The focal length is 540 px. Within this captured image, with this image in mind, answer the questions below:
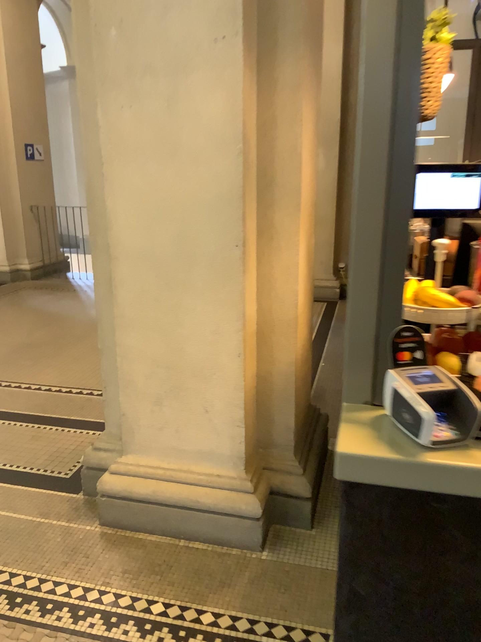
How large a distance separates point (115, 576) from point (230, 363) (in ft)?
2.96

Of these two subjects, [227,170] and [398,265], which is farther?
[227,170]

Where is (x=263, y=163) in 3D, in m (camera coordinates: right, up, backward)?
(0.08, 0.58, -1.99)

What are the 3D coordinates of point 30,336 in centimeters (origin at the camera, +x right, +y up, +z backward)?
(-190, -15, -483)

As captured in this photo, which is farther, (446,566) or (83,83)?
(83,83)

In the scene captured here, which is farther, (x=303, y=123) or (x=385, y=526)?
(x=303, y=123)

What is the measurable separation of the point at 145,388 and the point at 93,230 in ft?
2.28

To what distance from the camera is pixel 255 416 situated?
7.41ft

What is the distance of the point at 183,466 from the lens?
7.29 ft

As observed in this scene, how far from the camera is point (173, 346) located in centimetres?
210

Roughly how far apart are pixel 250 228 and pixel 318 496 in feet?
4.04

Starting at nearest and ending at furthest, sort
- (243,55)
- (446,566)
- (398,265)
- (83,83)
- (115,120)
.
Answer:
(398,265) → (446,566) → (243,55) → (115,120) → (83,83)

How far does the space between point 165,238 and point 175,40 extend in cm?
66

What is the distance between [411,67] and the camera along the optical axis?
926mm

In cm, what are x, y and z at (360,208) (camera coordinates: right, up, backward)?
(22, 21, -100)

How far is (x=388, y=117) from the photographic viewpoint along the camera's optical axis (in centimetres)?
96

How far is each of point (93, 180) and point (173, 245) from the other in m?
0.51

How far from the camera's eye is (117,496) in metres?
2.25

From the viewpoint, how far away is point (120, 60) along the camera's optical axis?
73.0 inches

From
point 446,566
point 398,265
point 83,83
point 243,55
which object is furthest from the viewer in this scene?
point 83,83

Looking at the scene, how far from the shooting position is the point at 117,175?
197 cm

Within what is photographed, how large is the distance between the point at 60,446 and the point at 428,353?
7.66ft

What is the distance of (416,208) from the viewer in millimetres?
1358
